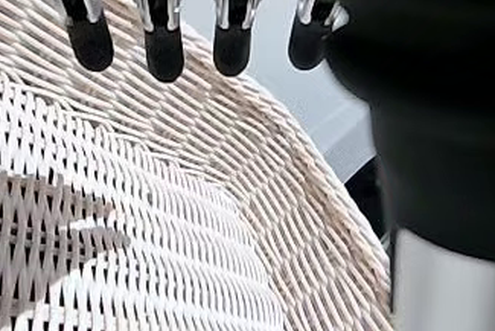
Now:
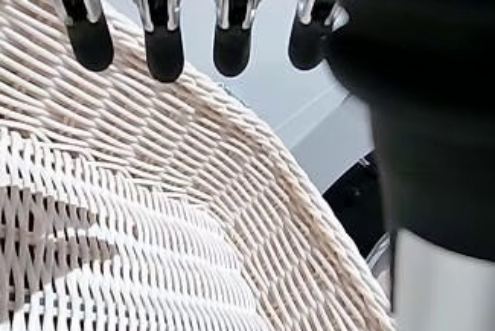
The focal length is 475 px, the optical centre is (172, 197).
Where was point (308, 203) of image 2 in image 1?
[323, 183]
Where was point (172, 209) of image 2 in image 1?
[189, 184]
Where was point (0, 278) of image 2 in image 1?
[19, 220]
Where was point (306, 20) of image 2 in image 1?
on the gripper
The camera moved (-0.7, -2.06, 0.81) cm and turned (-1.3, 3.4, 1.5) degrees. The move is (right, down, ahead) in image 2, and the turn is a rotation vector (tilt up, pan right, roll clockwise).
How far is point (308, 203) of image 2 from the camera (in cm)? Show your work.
Same point in image 1: (323, 183)
Lens distortion: small
Corrected for the turn = (323, 183) rotated by (1.3, -3.4, -1.5) degrees = (292, 169)
Shift in y = 169 - 203 = -34 px
Pixels from centre = 169 - 197 = -28 px
Depth = (focal length × move down - pixels from centre × move ahead) / shift = (475 × (-2.06) - (-28) × 0.81) / (-34) = (-978.5 - (-22.68)) / (-34) = -955.82 / (-34) = 28.1 cm
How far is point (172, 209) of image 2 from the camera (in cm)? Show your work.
Same point in image 1: (189, 184)
Lens distortion: small
Corrected for the turn = (189, 184) rotated by (1.3, -3.4, -1.5) degrees = (160, 173)
Shift in y = 173 - 209 = -36 px
Pixels from centre = 173 - 197 = -24 px
Depth = (focal length × move down - pixels from centre × move ahead) / shift = (475 × (-2.06) - (-24) × 0.81) / (-36) = (-978.5 - (-19.44)) / (-36) = -959.06 / (-36) = 26.6 cm
